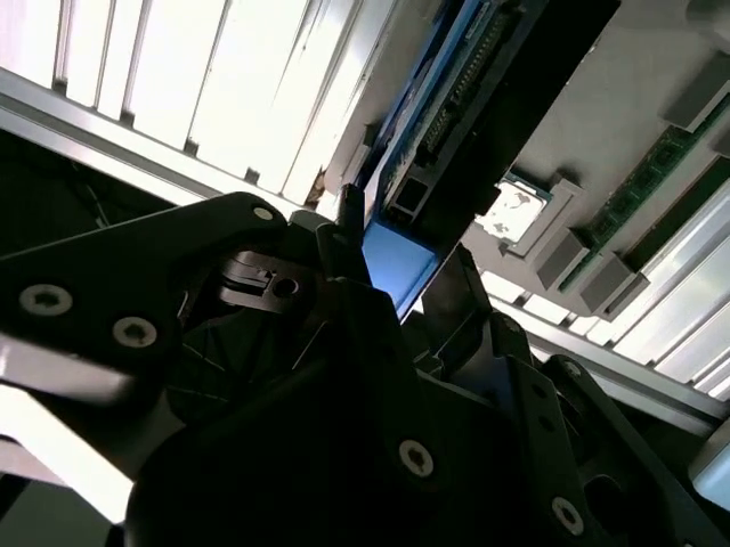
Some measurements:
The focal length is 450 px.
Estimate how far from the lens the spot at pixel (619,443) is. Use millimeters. The z-distance from the camera to the spot at pixel (619,443) is 99 millimeters.
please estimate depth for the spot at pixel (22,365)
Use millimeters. From the viewpoint of this photo, the spot at pixel (22,365) is 60 millimeters away.
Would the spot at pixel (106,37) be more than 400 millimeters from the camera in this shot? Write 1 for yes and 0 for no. 0
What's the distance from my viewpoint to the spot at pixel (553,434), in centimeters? The spot at pixel (553,434) lies at roughly 8.4 centimeters from the camera.
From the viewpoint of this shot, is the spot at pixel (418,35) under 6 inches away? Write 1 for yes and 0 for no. 0
